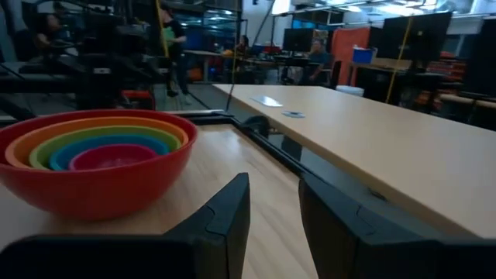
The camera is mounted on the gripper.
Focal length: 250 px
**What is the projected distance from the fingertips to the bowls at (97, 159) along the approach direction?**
Roughly 26.8 cm.

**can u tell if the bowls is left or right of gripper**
Left.

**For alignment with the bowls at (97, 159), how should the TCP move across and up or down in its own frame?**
25.4 cm to the left and 11.3 cm down.

